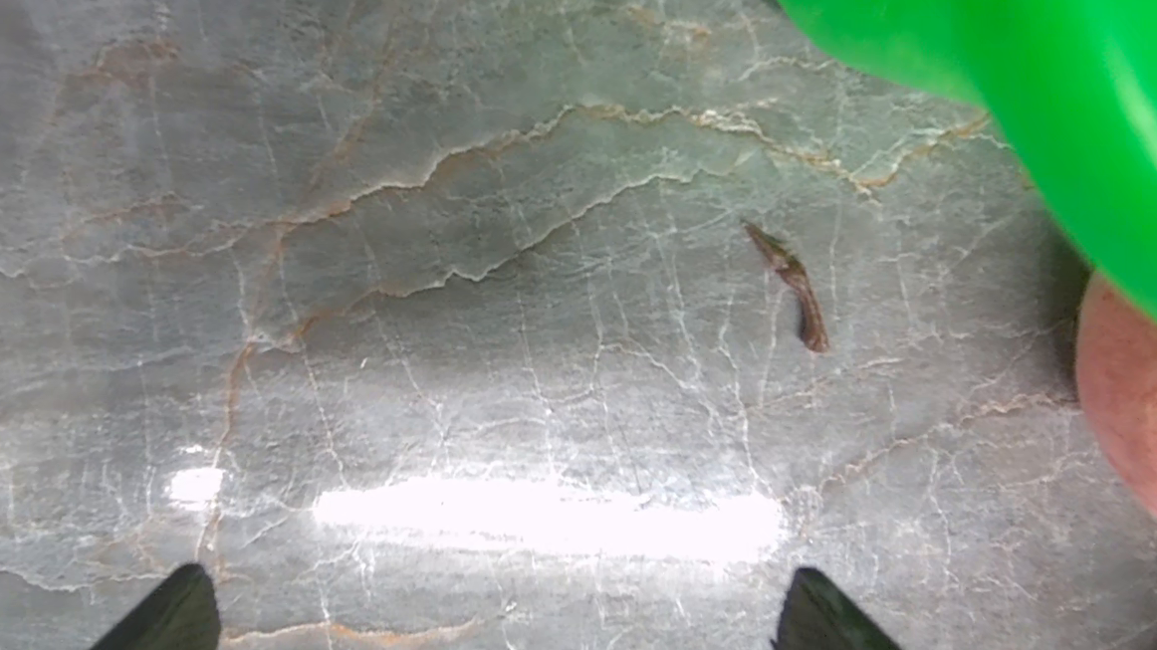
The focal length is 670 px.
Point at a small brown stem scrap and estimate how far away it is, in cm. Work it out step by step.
Location: (803, 291)
Edge pixels: (766, 231), (825, 351)
Size in pixels = √((825 - 766)² + (351 - 231)²) = 134 px
True size ≈ 2.9 cm
Depth = focal length × true size / size in pixels = 670 × 2.9 / 134 = 14.5 cm
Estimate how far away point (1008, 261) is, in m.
0.155
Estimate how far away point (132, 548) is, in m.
0.137
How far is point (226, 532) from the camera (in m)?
0.139
